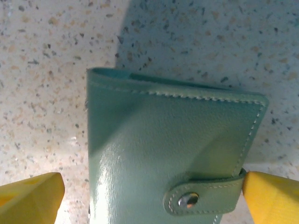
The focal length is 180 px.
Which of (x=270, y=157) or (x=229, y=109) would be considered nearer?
(x=229, y=109)

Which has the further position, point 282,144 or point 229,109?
point 282,144

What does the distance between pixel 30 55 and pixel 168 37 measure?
6.6 centimetres

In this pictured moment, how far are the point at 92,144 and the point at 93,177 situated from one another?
1.7cm

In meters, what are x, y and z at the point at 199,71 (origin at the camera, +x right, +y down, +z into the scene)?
(0.023, -0.020, 0.084)

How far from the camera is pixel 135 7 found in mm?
75

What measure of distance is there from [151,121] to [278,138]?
0.074 metres

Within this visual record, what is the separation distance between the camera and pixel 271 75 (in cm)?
8.2

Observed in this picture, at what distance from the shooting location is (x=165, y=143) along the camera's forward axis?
0.071 meters

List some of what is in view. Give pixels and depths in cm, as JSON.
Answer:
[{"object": "card holder", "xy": [163, 144], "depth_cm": 7.1}]

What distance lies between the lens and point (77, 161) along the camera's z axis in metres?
0.112

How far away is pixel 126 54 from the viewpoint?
3.28 inches

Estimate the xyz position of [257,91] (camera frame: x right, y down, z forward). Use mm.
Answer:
(51, -11, 86)

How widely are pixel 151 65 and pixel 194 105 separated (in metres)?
0.031

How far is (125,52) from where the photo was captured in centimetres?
8.3

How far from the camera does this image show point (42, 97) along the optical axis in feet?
0.313

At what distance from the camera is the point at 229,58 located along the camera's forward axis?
8.1 cm
